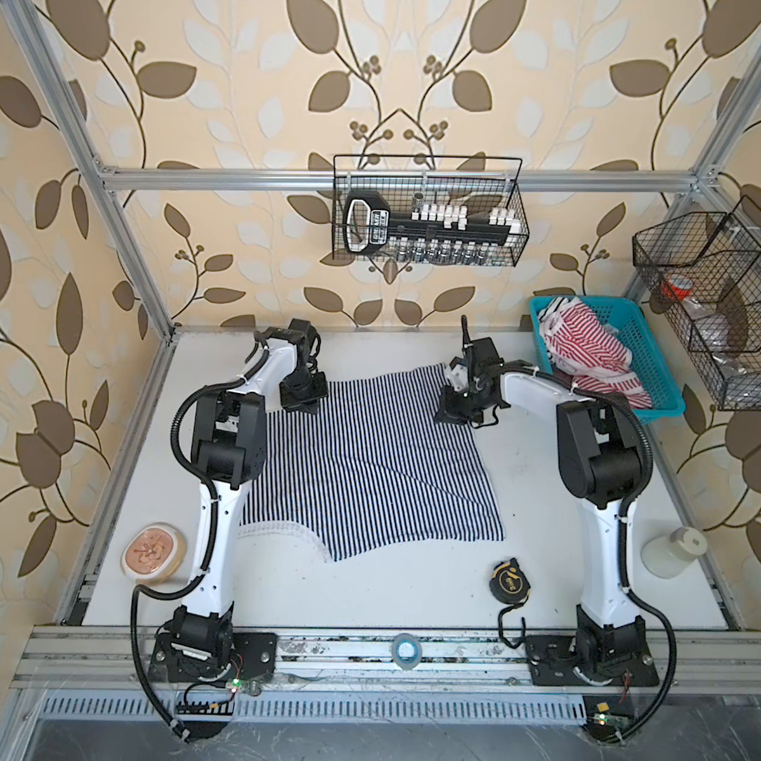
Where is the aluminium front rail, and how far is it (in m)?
(335, 660), 0.767 m
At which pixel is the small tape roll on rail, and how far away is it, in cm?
(408, 651), 76.5 cm
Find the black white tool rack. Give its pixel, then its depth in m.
(426, 234), 0.858 m
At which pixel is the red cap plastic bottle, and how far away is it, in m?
(674, 284), 0.895 m
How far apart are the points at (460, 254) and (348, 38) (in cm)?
40.6
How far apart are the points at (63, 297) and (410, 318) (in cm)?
78.2
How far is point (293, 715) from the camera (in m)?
0.712
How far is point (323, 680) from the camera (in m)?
0.740
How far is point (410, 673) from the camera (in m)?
0.746
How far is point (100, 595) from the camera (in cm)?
83.5
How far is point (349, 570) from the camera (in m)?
0.851
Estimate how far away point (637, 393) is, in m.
1.012
